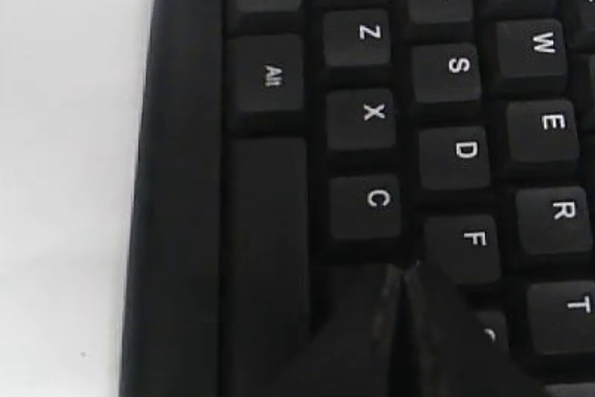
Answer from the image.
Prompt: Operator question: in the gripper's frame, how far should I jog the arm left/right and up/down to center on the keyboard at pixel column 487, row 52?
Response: 2.0 centimeters right and 3.7 centimeters up

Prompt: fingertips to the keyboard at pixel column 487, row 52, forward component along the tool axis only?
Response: 5.8 centimeters

